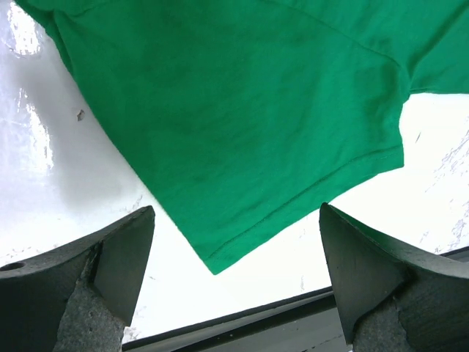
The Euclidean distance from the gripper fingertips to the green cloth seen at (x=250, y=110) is 60 mm.
